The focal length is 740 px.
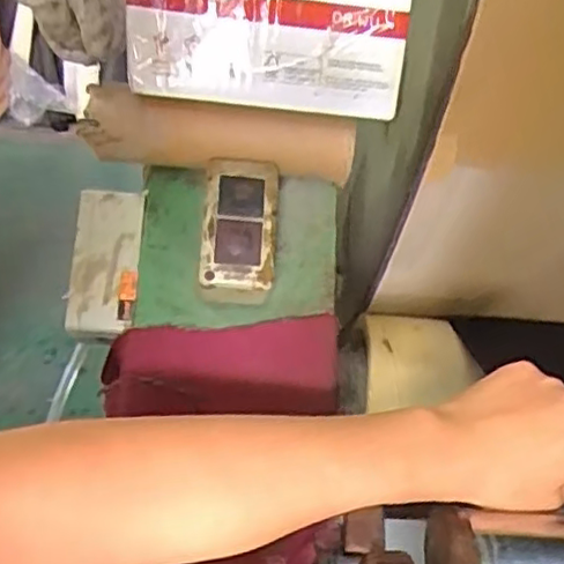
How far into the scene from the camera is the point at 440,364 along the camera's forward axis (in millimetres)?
649

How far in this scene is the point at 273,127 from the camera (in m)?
0.429

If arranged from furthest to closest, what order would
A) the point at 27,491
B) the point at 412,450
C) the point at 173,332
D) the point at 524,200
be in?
the point at 524,200, the point at 173,332, the point at 412,450, the point at 27,491

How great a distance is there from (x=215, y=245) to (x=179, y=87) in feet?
0.288

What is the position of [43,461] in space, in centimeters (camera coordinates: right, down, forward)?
(-10.3, 7.8, 32.6)

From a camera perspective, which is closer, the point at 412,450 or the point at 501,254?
the point at 412,450

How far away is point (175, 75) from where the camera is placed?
396 mm

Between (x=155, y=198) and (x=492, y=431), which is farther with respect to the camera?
(x=155, y=198)

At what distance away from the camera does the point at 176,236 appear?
1.448 ft

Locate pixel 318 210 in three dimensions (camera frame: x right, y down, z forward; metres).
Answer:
(0.023, -0.045, 0.470)

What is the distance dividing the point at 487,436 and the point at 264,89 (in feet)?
0.739

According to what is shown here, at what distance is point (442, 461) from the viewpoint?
388 millimetres

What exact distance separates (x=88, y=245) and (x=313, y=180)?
0.476ft

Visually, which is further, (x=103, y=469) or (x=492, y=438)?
(x=492, y=438)

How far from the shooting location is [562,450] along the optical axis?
0.391 m

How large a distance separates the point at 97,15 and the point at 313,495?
0.952 ft

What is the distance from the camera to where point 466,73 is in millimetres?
469

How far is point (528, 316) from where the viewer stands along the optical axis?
698mm

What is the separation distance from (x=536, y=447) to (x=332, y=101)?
8.68 inches

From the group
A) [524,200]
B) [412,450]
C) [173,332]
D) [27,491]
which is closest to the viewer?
[27,491]

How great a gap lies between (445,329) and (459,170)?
17.7 centimetres

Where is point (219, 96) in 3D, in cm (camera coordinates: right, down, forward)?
(-3.4, -10.2, 41.2)

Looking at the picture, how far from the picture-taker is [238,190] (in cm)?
42.5
